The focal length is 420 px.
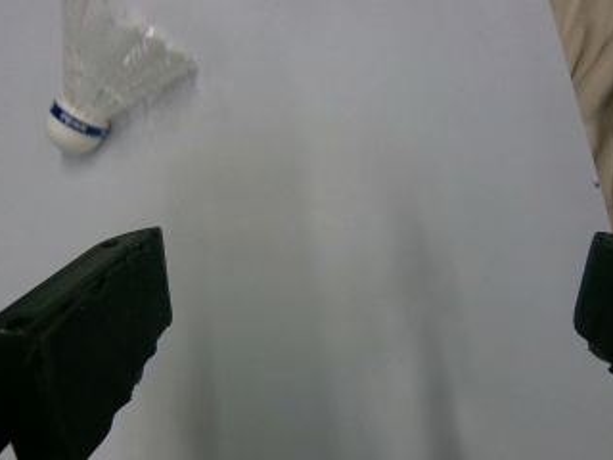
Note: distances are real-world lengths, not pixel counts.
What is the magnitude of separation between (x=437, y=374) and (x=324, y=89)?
14.9 cm

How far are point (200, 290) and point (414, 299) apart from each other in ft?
0.336

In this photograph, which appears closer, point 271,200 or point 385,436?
point 385,436

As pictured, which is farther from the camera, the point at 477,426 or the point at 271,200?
the point at 271,200

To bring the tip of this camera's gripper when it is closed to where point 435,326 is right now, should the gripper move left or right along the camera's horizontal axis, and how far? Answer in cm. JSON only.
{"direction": "right", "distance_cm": 4.1}

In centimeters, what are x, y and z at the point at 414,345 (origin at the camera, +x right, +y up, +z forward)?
(4.8, -5.1, 18.2)

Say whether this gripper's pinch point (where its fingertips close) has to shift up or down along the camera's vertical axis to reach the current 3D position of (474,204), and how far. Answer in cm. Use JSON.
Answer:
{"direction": "up", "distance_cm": 2.0}

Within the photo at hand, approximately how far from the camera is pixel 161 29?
9.46 inches

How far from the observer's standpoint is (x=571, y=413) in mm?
165

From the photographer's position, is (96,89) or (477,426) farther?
(96,89)

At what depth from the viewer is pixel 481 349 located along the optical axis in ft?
0.578

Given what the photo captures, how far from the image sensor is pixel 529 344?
173mm

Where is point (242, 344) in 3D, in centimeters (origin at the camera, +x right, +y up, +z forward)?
(-3.0, -5.3, 19.7)

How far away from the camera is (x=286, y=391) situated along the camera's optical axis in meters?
0.188

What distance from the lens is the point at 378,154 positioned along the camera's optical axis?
0.202 metres

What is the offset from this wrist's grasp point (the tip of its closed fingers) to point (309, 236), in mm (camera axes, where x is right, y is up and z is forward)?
(-15, 4, 88)

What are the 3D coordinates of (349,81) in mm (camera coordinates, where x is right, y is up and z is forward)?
(22, 76, 212)

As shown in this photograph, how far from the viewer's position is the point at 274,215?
0.206 meters

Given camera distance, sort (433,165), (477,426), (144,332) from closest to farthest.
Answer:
(144,332) → (477,426) → (433,165)

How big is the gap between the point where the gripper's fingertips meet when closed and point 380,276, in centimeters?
8.1

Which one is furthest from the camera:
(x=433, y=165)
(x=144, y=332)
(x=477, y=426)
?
(x=433, y=165)

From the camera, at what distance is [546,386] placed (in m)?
0.169

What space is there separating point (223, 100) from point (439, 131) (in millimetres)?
114

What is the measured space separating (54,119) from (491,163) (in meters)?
0.213

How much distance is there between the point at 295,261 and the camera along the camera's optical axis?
0.199 meters

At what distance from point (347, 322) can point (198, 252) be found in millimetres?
81
